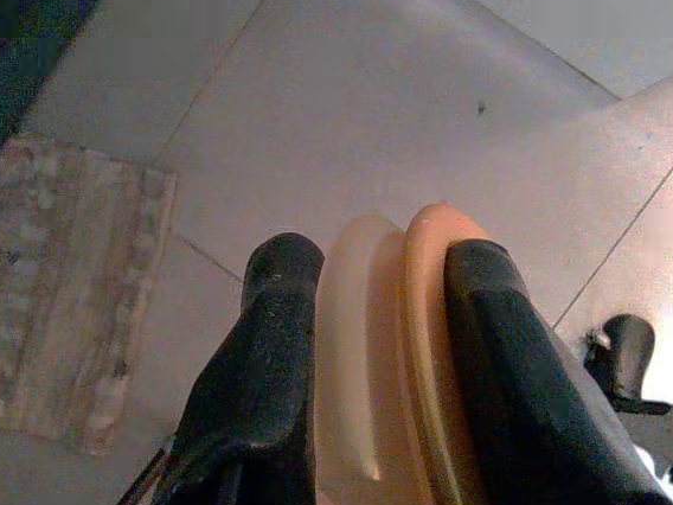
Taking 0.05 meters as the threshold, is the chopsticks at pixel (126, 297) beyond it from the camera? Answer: No chopsticks in this image
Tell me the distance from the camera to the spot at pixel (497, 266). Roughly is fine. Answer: 0.08 meters
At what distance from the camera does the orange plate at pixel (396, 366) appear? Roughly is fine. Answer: 0.07 meters
